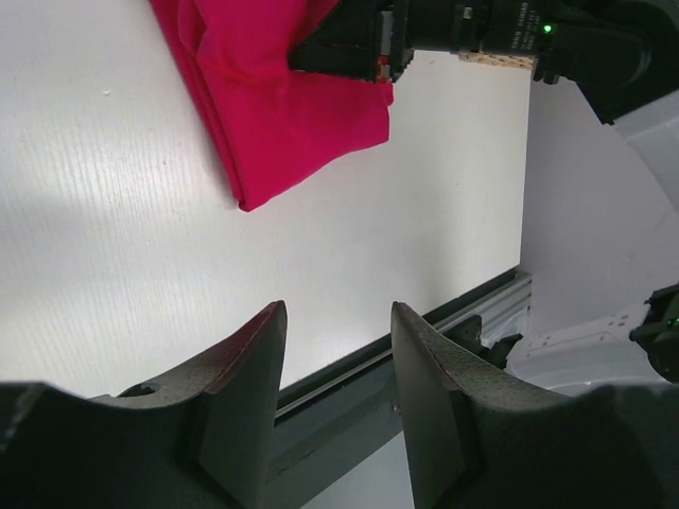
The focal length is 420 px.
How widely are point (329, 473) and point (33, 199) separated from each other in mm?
443

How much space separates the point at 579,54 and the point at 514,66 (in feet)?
1.450

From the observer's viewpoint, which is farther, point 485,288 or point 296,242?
point 485,288

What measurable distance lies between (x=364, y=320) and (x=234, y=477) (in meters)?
0.450

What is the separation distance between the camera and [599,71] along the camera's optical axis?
24.9cm

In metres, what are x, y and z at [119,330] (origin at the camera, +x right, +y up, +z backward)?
(-0.178, -0.055, -0.330)

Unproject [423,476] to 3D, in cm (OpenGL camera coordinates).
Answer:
(1.9, -4.9, -9.4)

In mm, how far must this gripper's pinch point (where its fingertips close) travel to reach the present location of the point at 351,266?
344

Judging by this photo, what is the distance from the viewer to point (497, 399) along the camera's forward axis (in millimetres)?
64

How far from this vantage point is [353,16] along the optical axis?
31.0 cm

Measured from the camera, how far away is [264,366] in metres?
0.110

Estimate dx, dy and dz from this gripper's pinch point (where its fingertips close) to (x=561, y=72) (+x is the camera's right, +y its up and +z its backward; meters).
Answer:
(0.145, 0.140, -0.118)

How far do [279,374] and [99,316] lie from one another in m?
0.245

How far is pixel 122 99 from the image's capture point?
0.991 feet

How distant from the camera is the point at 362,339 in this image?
0.531 metres

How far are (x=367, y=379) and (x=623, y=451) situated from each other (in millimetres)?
534

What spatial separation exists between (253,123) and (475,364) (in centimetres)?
30.0

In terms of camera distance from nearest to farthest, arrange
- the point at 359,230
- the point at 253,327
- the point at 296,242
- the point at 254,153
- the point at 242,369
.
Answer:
the point at 242,369 < the point at 253,327 < the point at 254,153 < the point at 296,242 < the point at 359,230

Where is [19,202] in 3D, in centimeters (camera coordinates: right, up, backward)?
(-21.4, 3.9, -27.3)

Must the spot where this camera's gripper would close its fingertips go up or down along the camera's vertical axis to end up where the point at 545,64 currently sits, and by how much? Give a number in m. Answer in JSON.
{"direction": "up", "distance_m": 0.149}

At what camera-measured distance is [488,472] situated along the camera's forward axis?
59mm

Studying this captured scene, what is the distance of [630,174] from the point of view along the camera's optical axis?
675 mm

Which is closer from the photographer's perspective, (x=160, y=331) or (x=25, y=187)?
(x=25, y=187)

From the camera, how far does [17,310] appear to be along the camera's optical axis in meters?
0.283

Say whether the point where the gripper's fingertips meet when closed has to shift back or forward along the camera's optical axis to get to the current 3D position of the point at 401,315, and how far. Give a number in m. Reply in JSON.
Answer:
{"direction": "back", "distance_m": 0.021}

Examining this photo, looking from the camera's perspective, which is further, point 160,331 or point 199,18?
point 160,331

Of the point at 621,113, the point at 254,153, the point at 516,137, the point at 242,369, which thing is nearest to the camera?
the point at 242,369
